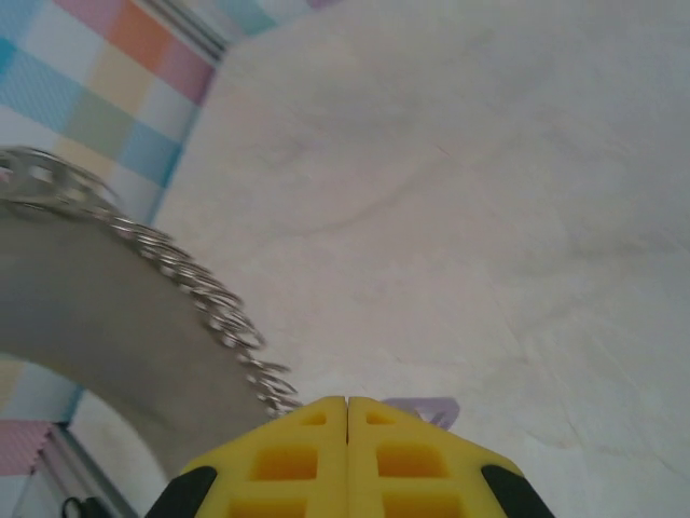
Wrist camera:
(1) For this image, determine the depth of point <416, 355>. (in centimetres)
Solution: 33.3cm
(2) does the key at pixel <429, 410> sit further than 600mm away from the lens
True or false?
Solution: false
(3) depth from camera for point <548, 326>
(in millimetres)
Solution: 281mm
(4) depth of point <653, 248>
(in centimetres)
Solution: 26.0cm
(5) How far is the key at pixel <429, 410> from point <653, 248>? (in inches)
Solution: 7.1in
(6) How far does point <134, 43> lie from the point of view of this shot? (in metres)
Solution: 0.718m
